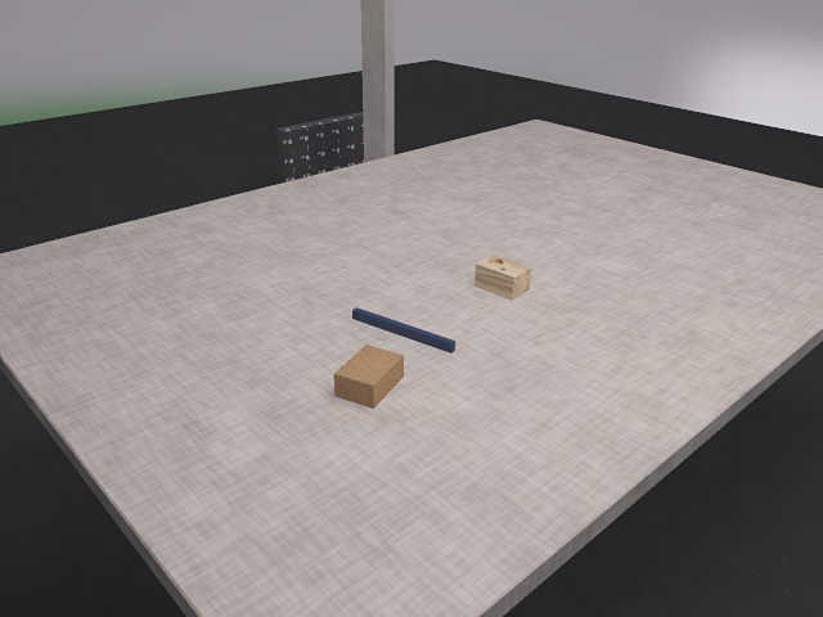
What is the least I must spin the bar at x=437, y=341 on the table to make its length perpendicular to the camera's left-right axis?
57°

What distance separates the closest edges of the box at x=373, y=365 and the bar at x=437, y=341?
7.8 centimeters

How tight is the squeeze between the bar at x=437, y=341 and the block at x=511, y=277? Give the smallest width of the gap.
16.3 centimeters

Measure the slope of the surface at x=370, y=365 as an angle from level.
0°

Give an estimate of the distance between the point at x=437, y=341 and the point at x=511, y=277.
17.5 centimeters

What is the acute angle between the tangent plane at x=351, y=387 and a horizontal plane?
89°

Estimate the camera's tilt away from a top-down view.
61°

